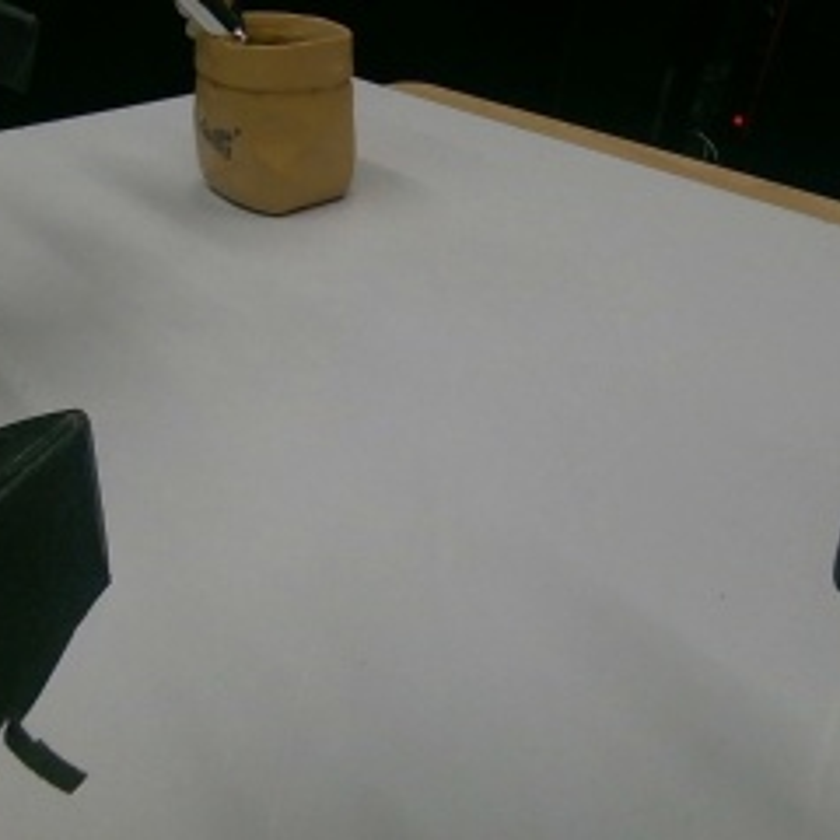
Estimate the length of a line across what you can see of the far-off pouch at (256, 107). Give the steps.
Real size ≈ 7.5 cm
Opposite edges: (194, 109), (352, 104)
Apparent size = √((352 − 194)² + (109 − 104)²) = 158 px
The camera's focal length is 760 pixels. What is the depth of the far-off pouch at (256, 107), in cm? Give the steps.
Depth = focal length × real size ÷ apparent size = 760 × 7.5 ÷ 158 = 36.1 cm
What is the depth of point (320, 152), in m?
0.362
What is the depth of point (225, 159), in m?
0.362
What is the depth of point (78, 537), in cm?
8.2
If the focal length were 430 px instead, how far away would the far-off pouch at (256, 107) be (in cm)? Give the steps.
Depth = focal length × real size ÷ apparent size = 430 × 7.5 ÷ 158 = 20.4 cm
